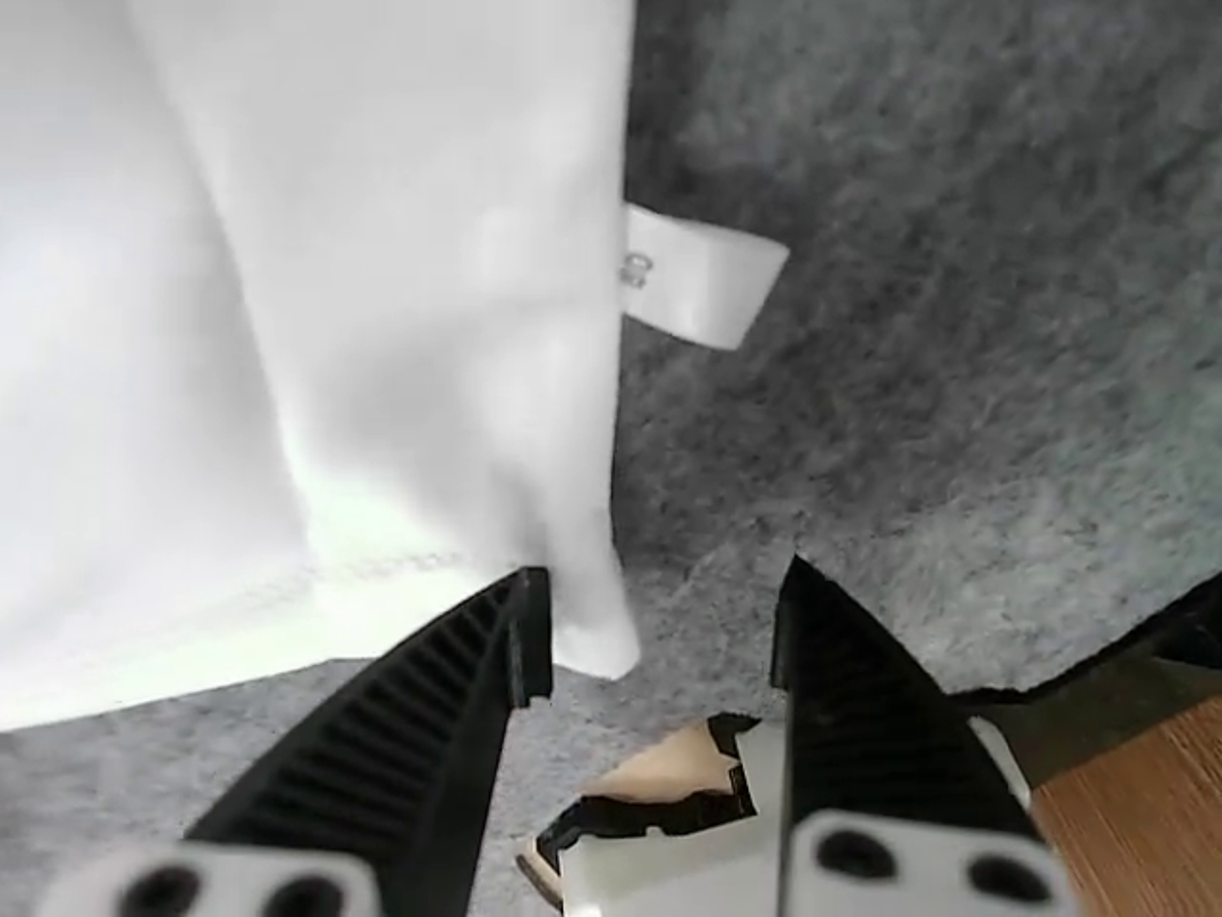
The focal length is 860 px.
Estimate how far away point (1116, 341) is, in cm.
12.3
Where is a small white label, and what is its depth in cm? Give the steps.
Pixel: (697, 276)
Edge pixels: (622, 264), (765, 299)
Span in pixels = sqrt((765 - 622)^2 + (299 - 264)^2) = 147 px
Physical span: about 1.9 cm
Distance = focal length * physical span / span in pixels = 860 * 1.9 / 147 = 11.1 cm
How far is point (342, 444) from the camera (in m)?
0.118
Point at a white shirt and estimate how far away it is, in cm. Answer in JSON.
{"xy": [344, 287], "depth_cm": 10.4}
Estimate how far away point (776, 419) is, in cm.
12.6
